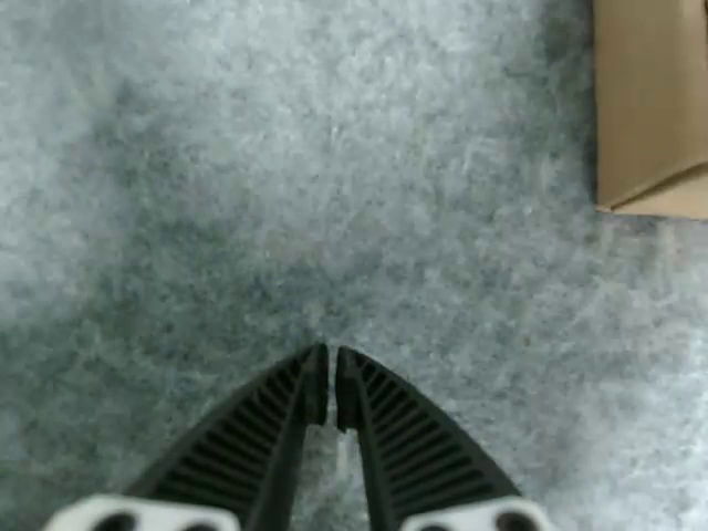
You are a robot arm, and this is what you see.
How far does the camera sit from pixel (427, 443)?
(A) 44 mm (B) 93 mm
B
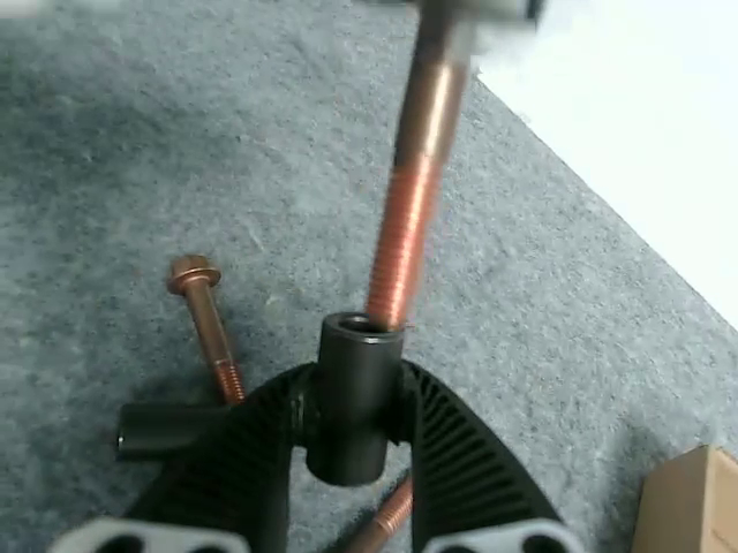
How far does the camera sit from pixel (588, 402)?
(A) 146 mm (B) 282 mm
B
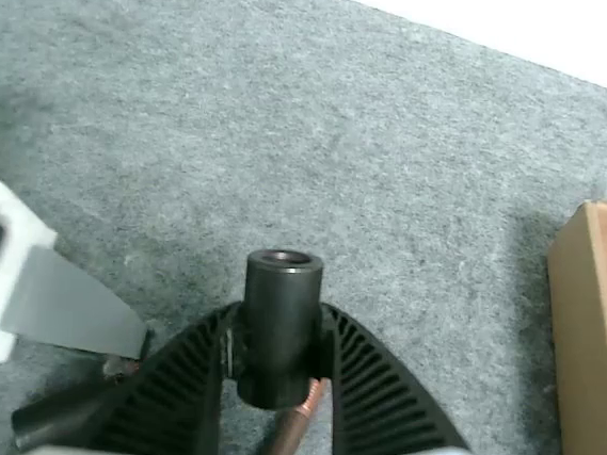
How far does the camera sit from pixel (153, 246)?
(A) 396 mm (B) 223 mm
B
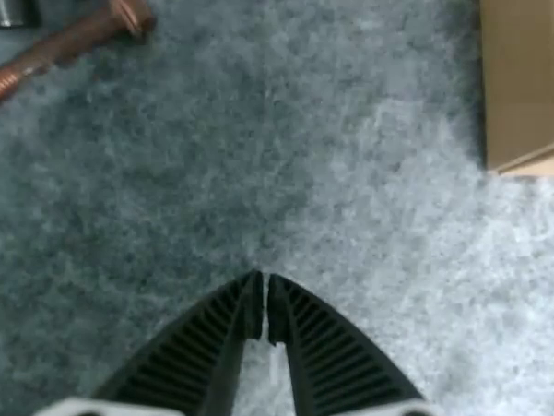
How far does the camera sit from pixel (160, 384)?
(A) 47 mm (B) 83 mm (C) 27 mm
B
